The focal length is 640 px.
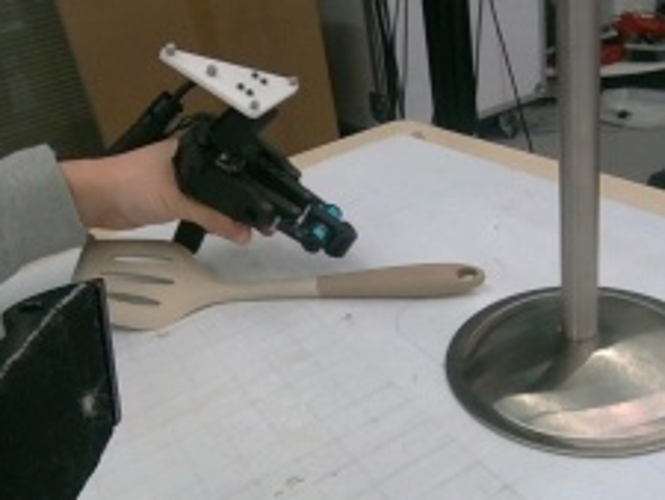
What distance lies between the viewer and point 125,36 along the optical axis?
1866 mm

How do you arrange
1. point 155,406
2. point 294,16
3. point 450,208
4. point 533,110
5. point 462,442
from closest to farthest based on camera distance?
point 462,442 → point 155,406 → point 450,208 → point 294,16 → point 533,110

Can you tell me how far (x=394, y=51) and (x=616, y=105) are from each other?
1258mm

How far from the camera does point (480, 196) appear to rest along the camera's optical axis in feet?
1.88

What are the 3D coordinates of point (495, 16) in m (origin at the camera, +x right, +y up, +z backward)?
(0.570, 0.816, -2.297)

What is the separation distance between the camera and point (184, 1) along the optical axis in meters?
1.91

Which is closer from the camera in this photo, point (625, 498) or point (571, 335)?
point (625, 498)

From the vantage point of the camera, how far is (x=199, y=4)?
1.92 metres

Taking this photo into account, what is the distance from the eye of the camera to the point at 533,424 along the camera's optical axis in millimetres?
311

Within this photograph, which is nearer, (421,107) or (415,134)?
(415,134)

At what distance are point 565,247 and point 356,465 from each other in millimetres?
154

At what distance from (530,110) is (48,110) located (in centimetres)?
207.8

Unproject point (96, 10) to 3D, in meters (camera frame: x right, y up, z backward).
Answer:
(-0.661, 0.668, -1.819)

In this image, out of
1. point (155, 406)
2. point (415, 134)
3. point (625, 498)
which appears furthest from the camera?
point (415, 134)

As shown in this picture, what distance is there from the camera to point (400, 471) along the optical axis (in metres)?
0.31

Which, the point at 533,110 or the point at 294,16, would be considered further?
the point at 533,110

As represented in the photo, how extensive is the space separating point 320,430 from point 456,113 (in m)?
1.34

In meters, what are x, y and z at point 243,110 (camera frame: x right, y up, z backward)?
(-0.056, 0.087, -0.409)

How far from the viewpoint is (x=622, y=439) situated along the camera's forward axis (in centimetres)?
29.5

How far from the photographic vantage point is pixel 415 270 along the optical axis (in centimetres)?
44.1

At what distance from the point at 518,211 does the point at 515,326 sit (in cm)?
17.4

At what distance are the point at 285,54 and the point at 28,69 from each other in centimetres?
130.9

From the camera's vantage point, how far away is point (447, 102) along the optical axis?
156.3 centimetres
